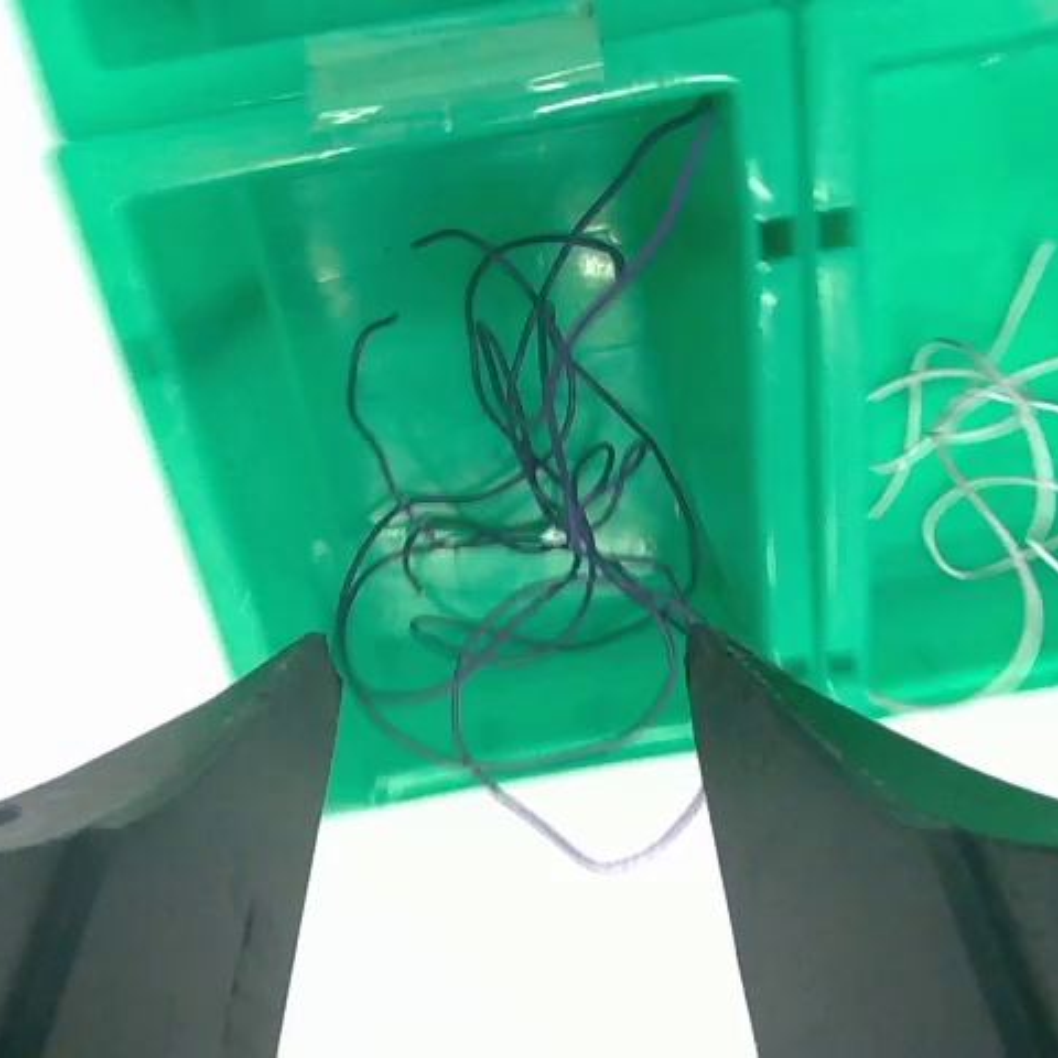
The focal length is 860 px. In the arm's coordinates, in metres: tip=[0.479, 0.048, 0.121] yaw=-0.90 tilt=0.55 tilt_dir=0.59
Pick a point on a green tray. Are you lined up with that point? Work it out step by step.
Green tray: pixel (247, 232)
Going straight down, the gripper lands at: (499, 492)
Gap right in the picture ~ -0.058 m
Gap up in the picture ~ 0.068 m
Picture right, in the arm's axes = (cos(yaw), sin(yaw)) = (cos(-0.90), sin(-0.90)) = (0.622, -0.783)
Picture up, in the arm's axes = (-sin(yaw), cos(yaw)) = (0.783, 0.622)
Move = gap right * picture right + gap up * picture up = -0.058 * (0.622, -0.783) + 0.068 * (0.783, 0.622) = (0.017, 0.088) m
Target = tip + move = (0.479, 0.048) + (0.017, 0.088) = (0.496, 0.136) m
Length of the move = sqrt(0.017**2 + 0.088**2) = 0.090 m
Lined up (within 0.02 m)? 0.090 >= 0.02, so no
